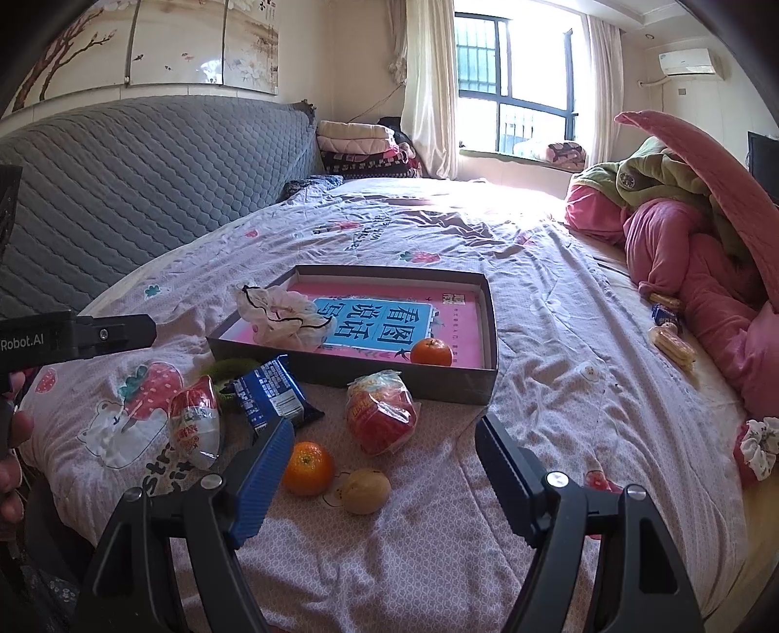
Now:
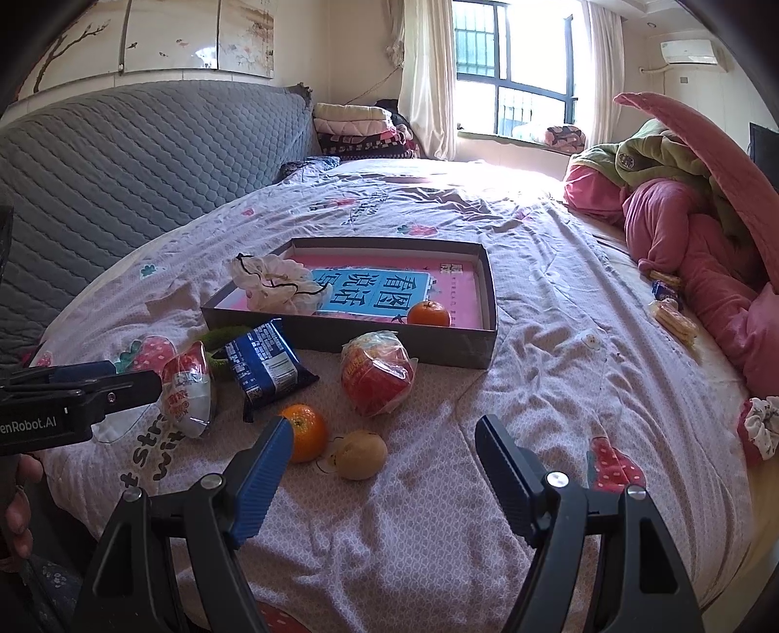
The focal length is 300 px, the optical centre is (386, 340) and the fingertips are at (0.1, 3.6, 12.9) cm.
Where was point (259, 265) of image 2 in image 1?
[264, 297]
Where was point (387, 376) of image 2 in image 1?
[391, 420]
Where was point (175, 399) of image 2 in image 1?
[185, 433]
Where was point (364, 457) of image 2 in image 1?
[369, 494]
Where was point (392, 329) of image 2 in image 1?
[395, 369]
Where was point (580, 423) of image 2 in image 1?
[576, 459]
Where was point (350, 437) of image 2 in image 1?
[355, 475]
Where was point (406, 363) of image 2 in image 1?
[409, 406]
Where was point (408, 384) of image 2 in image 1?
[411, 427]
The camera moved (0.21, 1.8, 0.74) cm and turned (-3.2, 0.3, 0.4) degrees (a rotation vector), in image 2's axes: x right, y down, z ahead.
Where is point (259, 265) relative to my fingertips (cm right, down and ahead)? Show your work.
In image 1: (264, 297)
Lens distortion: too large to triangulate
Estimated depth ≈ 29.2 cm
Right of the camera ≈ -13.5 cm
Down from the camera ≈ -8.0 cm
Offset = (right, down, depth) - fingertips = (-13.5, -8.0, 29.2) - (0.1, 3.6, 12.9) = (-13.6, -11.6, 16.3) cm
Between the fingers? no
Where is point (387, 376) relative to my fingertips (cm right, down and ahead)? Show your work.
In image 1: (391, 420)
Lens distortion: too large to triangulate
Estimated depth ≈ 17.7 cm
Right of the camera = (x - centre x) × depth / focal length = (387 - 386) × 17.7 / 300 = 0.1 cm
Down from the camera = (y - centre y) × depth / focal length = (376 - 340) × 17.7 / 300 = 2.1 cm
Offset = (right, down, depth) - fingertips = (0.1, 2.1, 17.7) - (0.1, 3.6, 12.9) = (0.0, -1.5, 4.8) cm
Between the fingers? no
